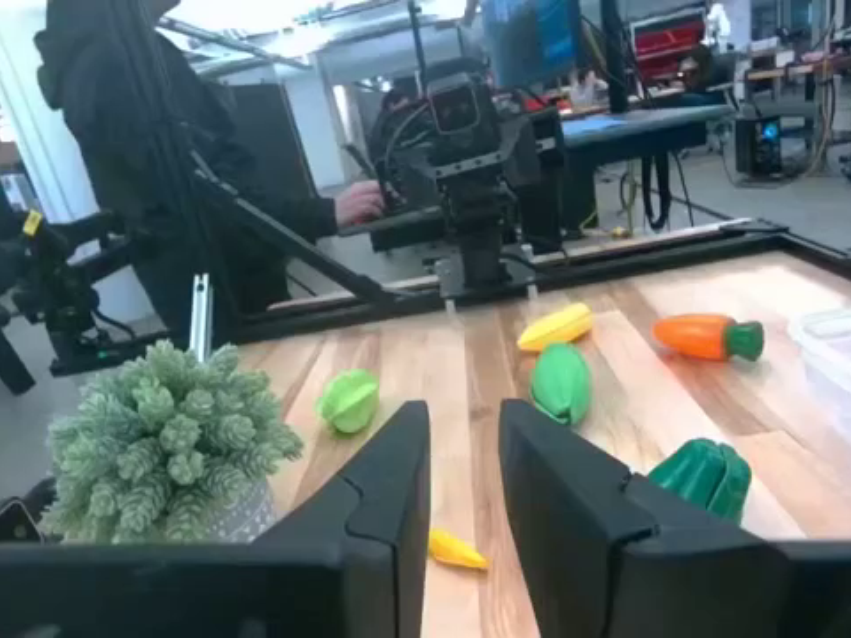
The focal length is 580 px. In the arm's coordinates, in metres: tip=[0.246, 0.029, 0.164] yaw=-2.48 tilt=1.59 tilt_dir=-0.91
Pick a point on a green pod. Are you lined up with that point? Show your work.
Green pod: at (559, 383)
Where the gripper would land if it went straight down: below the image
Error right in the image ≈ 0.080 m
Error up in the image ≈ 0.306 m
Image right, in the arm's axes = (cos(yaw), sin(yaw)) = (cos(-2.48), sin(-2.48)) = (-0.789, -0.614)
Image up, in the arm's axes = (-sin(yaw), cos(yaw)) = (0.614, -0.789)
Move = error right × image right + error up × image up = 0.080 × (-0.789, -0.614) + 0.306 × (0.614, -0.789) = (0.125, -0.291) m
New position = tip + move = (0.246, 0.029) + (0.125, -0.291) = (0.371, -0.262) m
Distance to move = √(0.125² + (-0.291)²) = 0.317 m
Lined up (within 0.02 m)? 0.317 ≥ 0.02, so no
